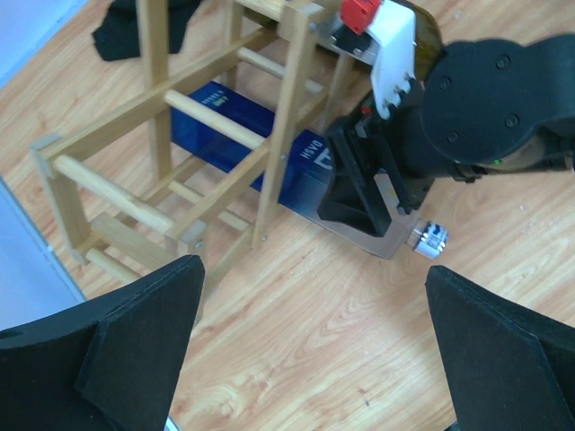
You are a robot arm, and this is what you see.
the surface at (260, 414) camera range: 0.469 meters
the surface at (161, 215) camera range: 0.249 meters
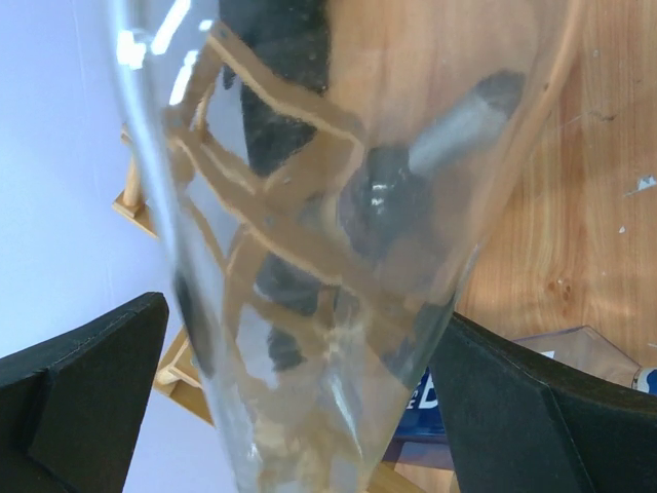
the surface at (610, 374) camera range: 0.206 meters
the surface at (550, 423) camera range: 0.076 meters
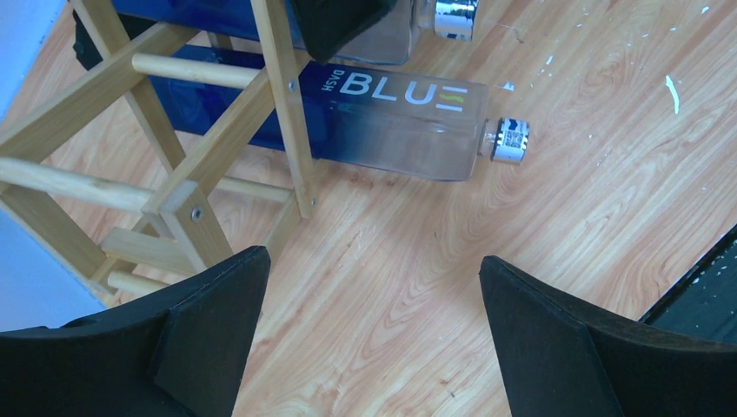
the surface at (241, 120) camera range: 0.207 meters
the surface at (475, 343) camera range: 0.370 meters
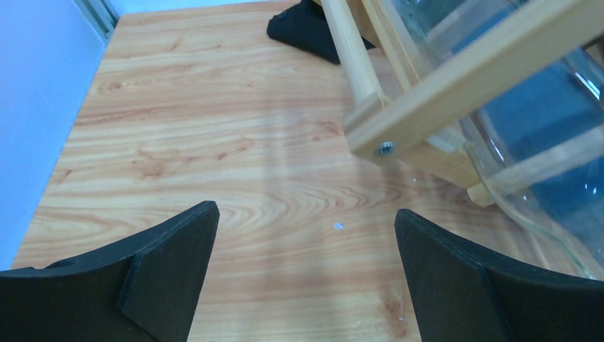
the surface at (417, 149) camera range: 0.128 meters
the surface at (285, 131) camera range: 0.319 meters
